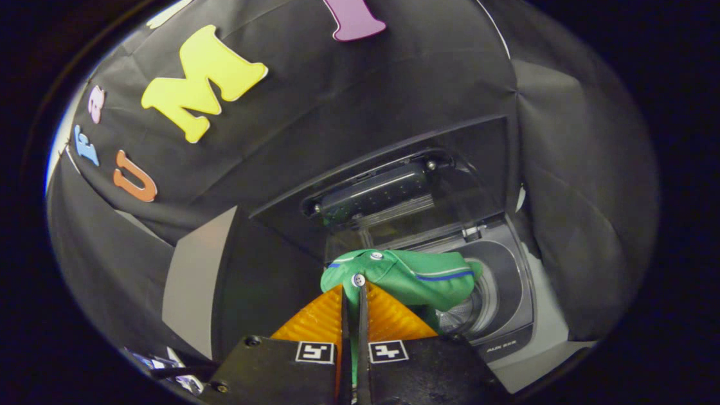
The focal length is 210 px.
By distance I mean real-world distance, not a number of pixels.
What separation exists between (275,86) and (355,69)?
209 mm

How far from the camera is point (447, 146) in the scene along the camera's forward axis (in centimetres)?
20.4

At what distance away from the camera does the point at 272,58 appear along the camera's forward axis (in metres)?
0.34

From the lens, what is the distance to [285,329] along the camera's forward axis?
0.08m

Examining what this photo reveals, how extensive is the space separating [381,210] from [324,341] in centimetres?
22.1

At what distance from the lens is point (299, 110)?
49.4 cm

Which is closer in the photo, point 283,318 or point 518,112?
point 283,318

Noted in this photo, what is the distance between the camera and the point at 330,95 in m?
0.47

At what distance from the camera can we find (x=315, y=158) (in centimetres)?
64.6

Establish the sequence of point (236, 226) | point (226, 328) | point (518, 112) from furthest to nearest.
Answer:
point (518, 112), point (236, 226), point (226, 328)

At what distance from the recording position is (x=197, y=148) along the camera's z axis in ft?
1.62

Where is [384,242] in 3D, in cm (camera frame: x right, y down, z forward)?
(4.5, 8.1, 36.5)

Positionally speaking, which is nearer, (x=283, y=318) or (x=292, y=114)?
(x=283, y=318)

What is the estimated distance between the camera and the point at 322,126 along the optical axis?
551 millimetres

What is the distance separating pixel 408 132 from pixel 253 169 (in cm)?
52.9

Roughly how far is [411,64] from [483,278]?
1.894ft

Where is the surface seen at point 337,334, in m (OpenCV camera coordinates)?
(-0.010, 0.071, 0.077)
